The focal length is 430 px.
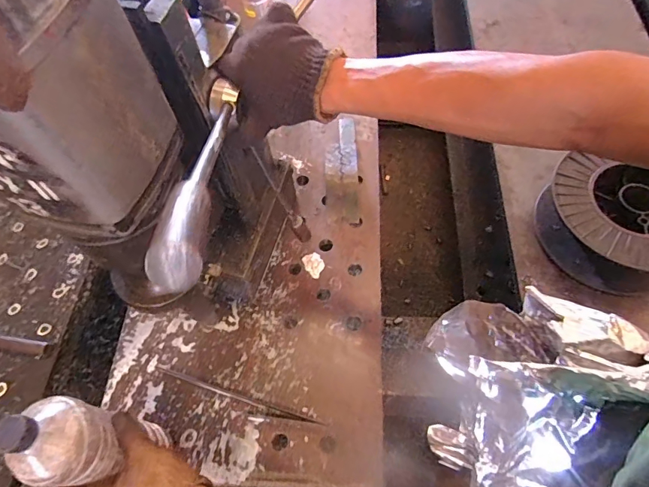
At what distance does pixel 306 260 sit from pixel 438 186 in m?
1.090

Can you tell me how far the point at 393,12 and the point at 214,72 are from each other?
1732 mm

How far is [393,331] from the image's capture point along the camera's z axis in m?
1.091

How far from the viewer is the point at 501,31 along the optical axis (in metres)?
1.042

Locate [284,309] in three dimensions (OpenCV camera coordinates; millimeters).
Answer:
(-69, 112, 742)

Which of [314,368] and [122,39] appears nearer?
[122,39]

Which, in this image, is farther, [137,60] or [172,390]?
[172,390]

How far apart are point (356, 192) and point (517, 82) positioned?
51.9cm

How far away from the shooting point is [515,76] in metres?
0.336

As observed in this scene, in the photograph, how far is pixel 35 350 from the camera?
0.715 m

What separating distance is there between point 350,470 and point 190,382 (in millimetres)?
281

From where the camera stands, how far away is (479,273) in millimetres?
1110

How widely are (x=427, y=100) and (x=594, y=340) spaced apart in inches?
13.25

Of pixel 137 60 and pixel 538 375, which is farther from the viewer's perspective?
pixel 538 375

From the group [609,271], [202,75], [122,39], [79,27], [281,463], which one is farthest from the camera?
[609,271]

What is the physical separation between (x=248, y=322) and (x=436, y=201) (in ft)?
3.857

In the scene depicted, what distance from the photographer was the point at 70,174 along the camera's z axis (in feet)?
1.010

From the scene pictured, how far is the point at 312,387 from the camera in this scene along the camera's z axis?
0.681 meters

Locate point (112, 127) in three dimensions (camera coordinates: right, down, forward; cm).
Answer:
(-16.1, -8.8, 32.9)

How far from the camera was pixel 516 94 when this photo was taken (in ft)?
1.112

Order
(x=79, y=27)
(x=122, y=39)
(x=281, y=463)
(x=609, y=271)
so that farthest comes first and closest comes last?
(x=609, y=271) → (x=281, y=463) → (x=122, y=39) → (x=79, y=27)

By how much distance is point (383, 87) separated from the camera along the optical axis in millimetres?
407

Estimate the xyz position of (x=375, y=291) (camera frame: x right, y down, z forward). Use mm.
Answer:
(88, 84, 752)
